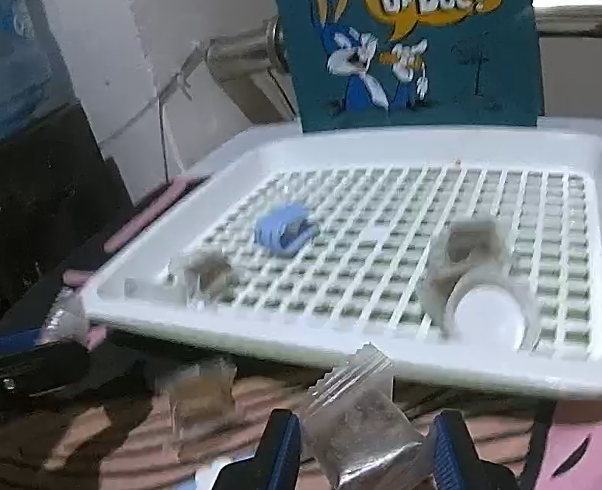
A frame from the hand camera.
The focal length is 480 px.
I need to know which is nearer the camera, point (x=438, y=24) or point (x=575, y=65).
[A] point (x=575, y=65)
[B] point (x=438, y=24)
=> B
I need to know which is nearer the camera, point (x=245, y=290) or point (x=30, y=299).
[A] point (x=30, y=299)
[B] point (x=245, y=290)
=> B
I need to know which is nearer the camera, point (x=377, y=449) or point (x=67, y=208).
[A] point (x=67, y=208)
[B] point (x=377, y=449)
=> B
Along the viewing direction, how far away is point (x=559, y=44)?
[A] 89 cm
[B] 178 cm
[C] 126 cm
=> C
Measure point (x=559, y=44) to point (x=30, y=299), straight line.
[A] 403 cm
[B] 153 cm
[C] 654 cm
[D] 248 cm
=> B
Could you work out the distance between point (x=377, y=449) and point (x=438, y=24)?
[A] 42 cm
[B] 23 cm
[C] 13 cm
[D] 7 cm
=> A
